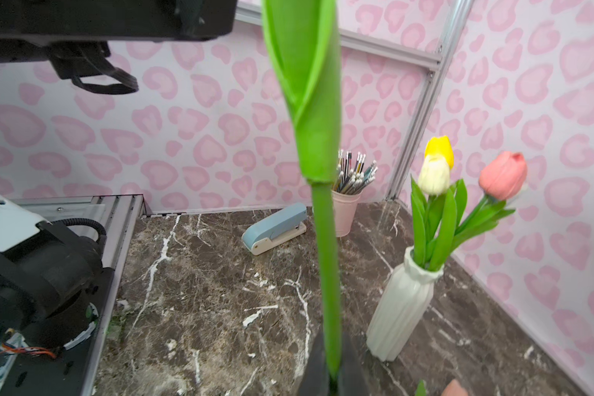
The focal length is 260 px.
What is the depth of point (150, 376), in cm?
32.7
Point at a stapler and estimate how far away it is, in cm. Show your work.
Position in the image: (283, 224)
Endpoints: (244, 244), (306, 214)
Size in the image = sqrt((306 - 244)^2 + (244 - 214)^2) = 69 px
Actual size ≈ 14.5 cm
Distance from the camera = focal length * actual size / size in the image = 260 * 14.5 / 69 = 54.6 cm
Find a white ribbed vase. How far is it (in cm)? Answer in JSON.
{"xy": [408, 293], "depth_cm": 33.4}
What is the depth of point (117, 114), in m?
0.50
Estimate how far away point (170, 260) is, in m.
0.47
